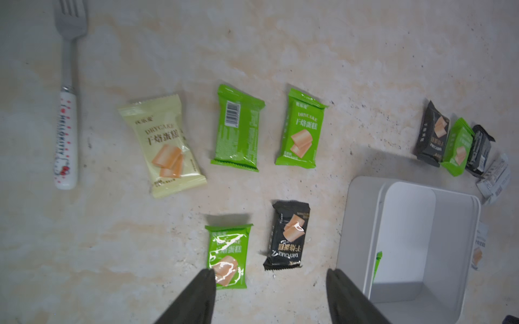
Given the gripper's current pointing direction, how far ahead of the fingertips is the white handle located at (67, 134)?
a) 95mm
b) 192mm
a
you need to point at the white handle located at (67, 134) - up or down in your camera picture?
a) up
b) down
a
